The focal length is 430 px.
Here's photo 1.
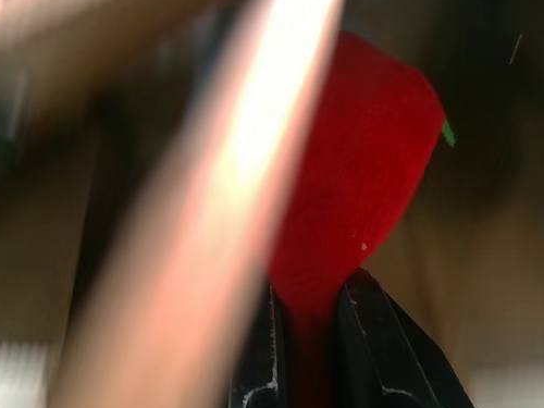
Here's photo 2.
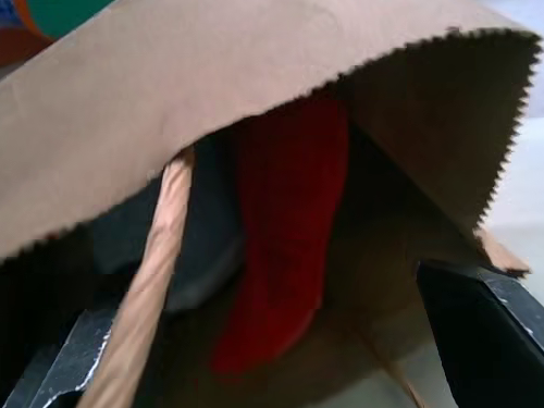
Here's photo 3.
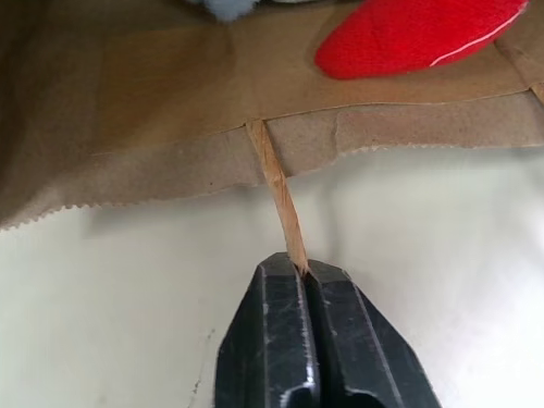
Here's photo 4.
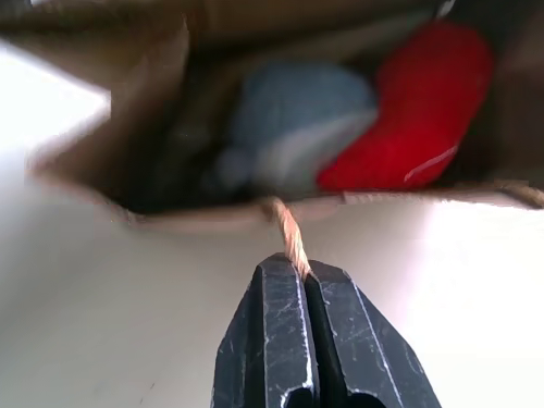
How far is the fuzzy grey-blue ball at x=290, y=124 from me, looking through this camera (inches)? approximately 6.0 inches
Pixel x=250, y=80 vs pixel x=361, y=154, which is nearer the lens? pixel x=361, y=154
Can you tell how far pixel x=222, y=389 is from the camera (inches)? approximately 2.3 inches
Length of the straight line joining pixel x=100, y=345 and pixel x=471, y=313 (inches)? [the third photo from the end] approximately 2.5 inches
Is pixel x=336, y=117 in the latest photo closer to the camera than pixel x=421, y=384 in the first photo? no
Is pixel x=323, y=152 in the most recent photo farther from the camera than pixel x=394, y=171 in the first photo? yes
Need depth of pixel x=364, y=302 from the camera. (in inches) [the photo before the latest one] approximately 2.9 inches
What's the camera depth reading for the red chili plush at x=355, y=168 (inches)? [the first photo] approximately 3.2 inches
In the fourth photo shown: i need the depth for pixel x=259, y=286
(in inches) approximately 2.9 inches
